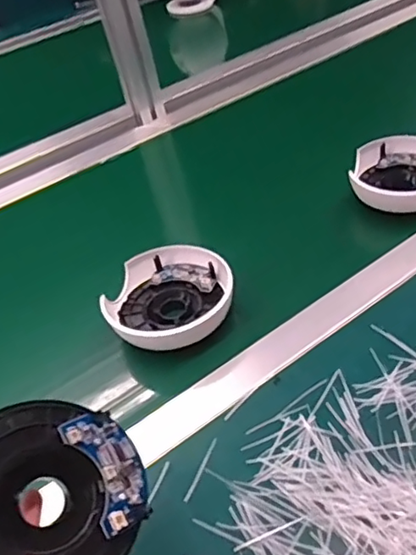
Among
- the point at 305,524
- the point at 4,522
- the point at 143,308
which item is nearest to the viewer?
the point at 4,522

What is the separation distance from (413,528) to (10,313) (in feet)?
2.795

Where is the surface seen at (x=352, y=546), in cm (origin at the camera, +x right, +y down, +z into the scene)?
(9.4, 17.5, 35.7)

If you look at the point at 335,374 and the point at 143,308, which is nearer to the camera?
the point at 335,374

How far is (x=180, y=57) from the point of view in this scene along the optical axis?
131.4 centimetres

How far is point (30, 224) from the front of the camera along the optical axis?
105.2 cm

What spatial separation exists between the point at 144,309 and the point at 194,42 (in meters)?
0.909

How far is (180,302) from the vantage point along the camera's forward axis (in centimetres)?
56.2

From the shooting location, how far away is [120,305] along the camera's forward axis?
0.566 meters

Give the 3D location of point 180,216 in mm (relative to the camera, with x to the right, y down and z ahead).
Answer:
(-43, -101, 1014)

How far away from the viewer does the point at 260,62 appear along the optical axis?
125.6cm

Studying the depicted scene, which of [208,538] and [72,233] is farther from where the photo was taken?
[72,233]

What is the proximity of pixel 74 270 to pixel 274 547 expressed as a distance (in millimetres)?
784

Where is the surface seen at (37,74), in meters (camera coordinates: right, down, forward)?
(-0.674, -0.807, 2.525)

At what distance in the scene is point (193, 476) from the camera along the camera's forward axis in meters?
0.420

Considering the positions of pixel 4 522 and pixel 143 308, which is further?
pixel 143 308

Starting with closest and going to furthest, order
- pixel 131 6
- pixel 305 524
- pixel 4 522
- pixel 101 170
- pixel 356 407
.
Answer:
1. pixel 4 522
2. pixel 305 524
3. pixel 356 407
4. pixel 131 6
5. pixel 101 170

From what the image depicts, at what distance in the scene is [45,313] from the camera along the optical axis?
3.515ft

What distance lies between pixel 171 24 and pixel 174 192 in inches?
18.88

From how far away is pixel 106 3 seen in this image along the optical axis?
31.11 inches

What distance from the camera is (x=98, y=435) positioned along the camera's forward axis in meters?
0.318

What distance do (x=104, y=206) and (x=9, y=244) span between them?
0.176 metres

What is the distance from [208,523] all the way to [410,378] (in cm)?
19.4
